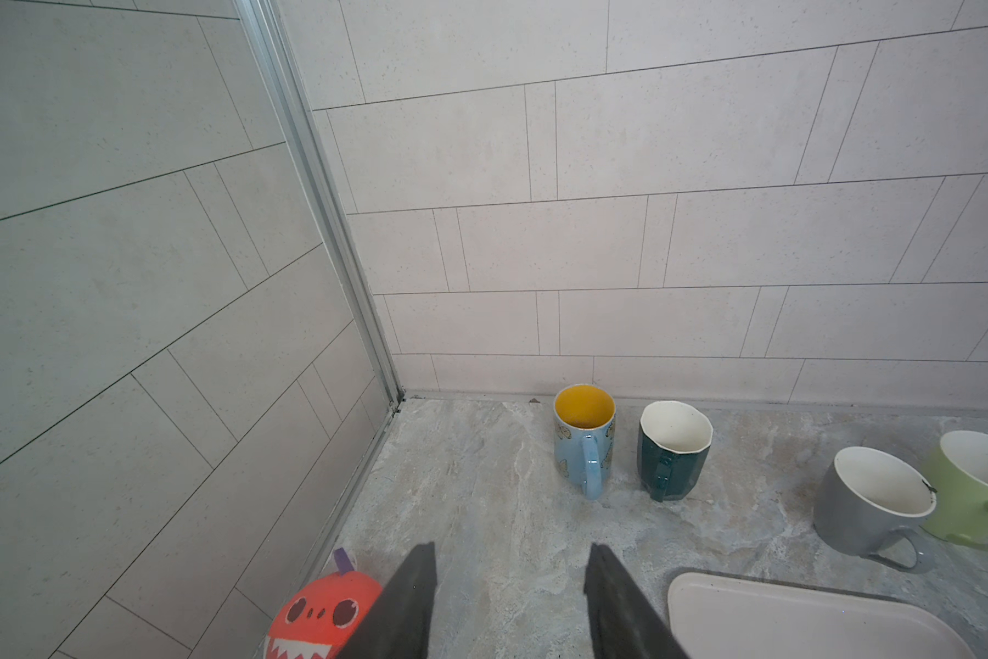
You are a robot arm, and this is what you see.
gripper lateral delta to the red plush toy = Left by 7.1 in
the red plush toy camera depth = 13.5 in
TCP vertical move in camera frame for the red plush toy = Down
